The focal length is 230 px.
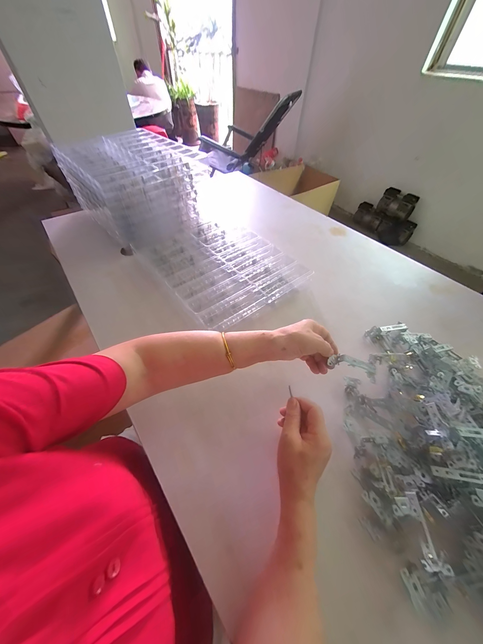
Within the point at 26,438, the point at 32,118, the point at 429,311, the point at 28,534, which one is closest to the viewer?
the point at 28,534

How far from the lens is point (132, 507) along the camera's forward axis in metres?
0.23

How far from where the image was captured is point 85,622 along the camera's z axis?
0.554 ft

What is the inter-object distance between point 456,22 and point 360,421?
2.80 meters

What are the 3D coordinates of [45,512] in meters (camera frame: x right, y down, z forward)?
(-0.160, 0.156, 0.185)

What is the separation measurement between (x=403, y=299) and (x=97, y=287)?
2.830ft

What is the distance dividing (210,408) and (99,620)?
0.27 m

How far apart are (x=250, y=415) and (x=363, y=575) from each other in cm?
25.6

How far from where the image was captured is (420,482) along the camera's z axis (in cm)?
34.0

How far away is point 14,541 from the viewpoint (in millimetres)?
164

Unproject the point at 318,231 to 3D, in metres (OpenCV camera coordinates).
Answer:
(0.293, -0.344, 0.865)

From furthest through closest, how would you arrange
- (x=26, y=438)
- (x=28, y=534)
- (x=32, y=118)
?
1. (x=32, y=118)
2. (x=26, y=438)
3. (x=28, y=534)

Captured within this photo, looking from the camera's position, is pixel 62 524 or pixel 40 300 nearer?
pixel 62 524

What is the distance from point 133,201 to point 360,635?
3.096 ft

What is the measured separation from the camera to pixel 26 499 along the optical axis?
0.18 metres

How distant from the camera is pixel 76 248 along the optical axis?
0.76m

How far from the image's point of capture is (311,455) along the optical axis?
0.31 meters

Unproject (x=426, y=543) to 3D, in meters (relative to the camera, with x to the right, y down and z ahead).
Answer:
(0.243, 0.290, 0.297)

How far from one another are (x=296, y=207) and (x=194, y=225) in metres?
0.45

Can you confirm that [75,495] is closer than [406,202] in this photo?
Yes

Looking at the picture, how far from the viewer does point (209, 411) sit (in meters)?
0.42

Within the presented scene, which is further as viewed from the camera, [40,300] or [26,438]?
[40,300]

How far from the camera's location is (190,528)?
0.34 m
